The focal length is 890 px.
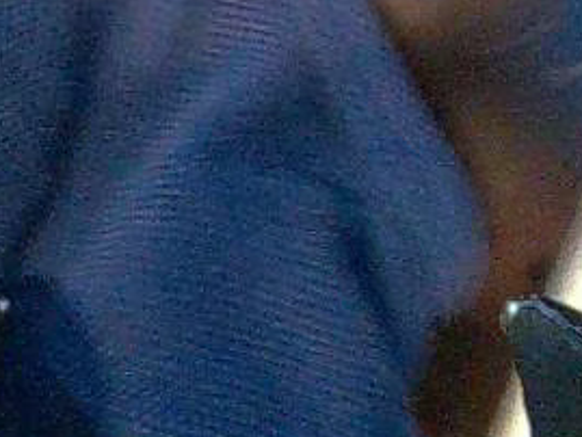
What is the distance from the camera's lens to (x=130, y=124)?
0.112 m

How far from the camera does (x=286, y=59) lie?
0.385ft

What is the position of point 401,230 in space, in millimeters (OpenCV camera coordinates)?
(14, 2, 120)

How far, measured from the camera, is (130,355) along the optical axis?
0.343 feet

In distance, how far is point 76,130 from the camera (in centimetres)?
11.1

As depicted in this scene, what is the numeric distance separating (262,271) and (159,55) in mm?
31

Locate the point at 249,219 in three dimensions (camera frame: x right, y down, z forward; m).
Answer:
(-0.005, 0.000, 0.111)

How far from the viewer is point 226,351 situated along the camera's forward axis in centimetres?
10.6

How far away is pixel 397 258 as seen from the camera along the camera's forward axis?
11.9 cm

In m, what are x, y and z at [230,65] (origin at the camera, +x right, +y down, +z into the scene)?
(-0.008, -0.020, 0.116)

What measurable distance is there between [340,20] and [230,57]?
1.6cm

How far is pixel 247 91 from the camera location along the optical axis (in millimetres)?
115

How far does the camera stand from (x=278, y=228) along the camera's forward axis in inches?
4.40

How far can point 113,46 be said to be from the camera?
0.113 meters

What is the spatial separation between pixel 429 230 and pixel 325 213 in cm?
1.5

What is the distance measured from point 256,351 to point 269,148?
2.6 centimetres
